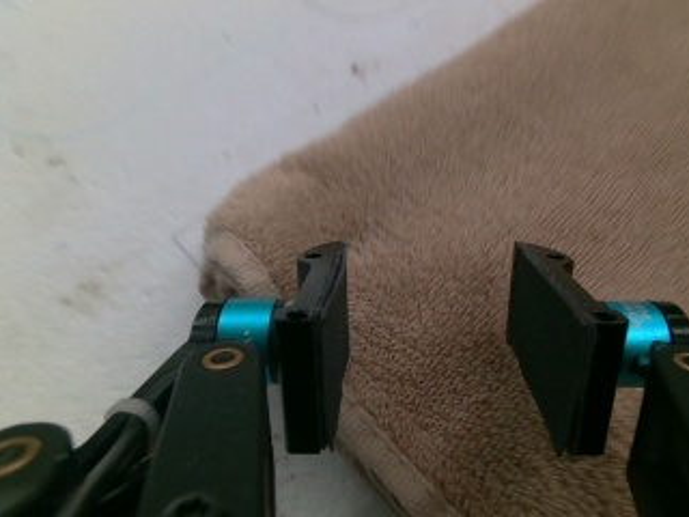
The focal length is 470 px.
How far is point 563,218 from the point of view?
14.2 cm

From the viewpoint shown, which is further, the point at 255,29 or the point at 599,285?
the point at 255,29

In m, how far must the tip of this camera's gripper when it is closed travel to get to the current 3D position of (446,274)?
0.018

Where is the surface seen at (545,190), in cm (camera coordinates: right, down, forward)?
(6.8, -2.3, 15.2)

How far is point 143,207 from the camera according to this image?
0.512 ft

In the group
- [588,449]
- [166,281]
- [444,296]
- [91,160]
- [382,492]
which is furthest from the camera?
[91,160]

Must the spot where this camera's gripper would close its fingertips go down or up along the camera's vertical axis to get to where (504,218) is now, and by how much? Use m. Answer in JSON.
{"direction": "up", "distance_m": 0.020}

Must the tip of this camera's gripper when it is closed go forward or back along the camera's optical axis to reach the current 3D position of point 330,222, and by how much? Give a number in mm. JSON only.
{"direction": "forward", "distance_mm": 29}

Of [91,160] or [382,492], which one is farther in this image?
[91,160]

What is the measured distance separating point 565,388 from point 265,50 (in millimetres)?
176

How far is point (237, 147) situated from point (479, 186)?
8.5 cm

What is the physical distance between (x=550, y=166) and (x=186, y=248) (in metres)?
0.125

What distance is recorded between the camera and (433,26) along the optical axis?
205mm

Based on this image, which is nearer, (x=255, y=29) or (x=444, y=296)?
(x=444, y=296)

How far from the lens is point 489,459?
0.091 meters

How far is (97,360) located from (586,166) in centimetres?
16.6

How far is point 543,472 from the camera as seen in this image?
0.089 meters

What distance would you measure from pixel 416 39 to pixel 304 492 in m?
0.179

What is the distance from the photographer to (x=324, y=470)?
0.108 meters

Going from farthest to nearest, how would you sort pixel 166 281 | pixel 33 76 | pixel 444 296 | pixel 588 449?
1. pixel 33 76
2. pixel 166 281
3. pixel 444 296
4. pixel 588 449

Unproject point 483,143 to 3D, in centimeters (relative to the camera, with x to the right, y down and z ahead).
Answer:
(5.1, -4.2, 16.6)

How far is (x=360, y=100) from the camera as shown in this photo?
18.1 centimetres

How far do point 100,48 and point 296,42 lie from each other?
0.255ft

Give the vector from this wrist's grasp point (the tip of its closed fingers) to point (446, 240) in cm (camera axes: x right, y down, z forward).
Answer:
(1.1, -1.3, 2.4)

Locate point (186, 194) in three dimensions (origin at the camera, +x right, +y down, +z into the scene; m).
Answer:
(-0.052, -0.021, 0.159)

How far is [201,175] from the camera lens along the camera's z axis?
163 mm

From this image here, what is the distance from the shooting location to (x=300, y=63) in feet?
0.629
